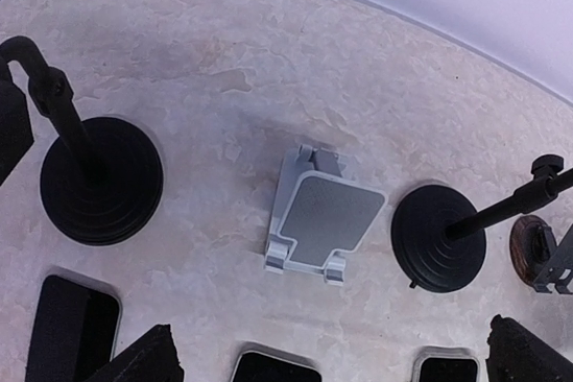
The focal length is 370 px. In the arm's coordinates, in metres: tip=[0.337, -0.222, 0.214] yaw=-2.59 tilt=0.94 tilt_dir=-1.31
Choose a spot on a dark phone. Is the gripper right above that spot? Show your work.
Dark phone: at (447, 380)
Where the gripper would land: (241, 331)
Offset right in the picture ≈ 0.189 m
Offset up in the picture ≈ -0.056 m
Picture right, in the arm's axes = (cos(yaw), sin(yaw)) = (cos(-2.59), sin(-2.59)) = (-0.852, -0.524)
Picture up, in the arm's axes = (-sin(yaw), cos(yaw)) = (0.524, -0.852)
Move = offset right × picture right + offset up × picture up = 0.189 × (-0.852, -0.524) + (-0.056) × (0.524, -0.852) = (-0.190, -0.051) m
Goal = tip + move = (0.337, -0.222) + (-0.190, -0.051) = (0.147, -0.273) m
Length of the move = √((-0.190)² + (-0.051)²) = 0.197 m
Lined up (within 0.02 m)? 0.197 ≥ 0.02, so no
